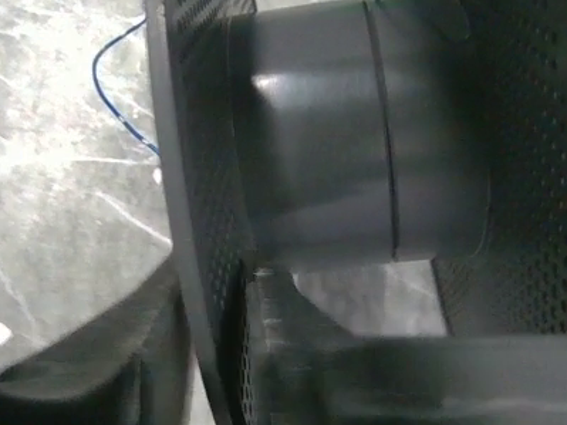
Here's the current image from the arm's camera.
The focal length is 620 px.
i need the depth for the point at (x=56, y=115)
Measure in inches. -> Estimated at 12.3 inches.
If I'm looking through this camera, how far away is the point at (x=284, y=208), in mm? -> I'd say 150 millimeters.
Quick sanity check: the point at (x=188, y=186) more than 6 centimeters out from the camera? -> Yes.
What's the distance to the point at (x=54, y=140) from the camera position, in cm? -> Looks like 31.0 centimeters.
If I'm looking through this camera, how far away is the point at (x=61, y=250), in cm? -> Around 29.9 centimeters.
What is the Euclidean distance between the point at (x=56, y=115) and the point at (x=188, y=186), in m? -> The distance is about 0.240 meters.
